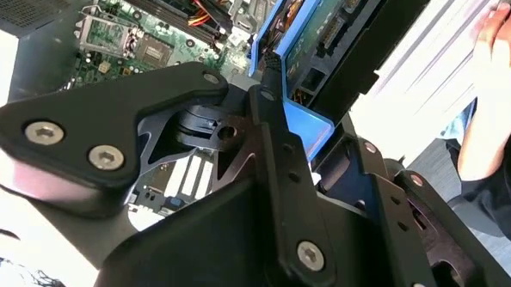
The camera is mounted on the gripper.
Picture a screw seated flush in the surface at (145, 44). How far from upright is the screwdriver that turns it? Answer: 1°.
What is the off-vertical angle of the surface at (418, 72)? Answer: 90°.
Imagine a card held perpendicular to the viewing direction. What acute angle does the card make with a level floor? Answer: 36°.
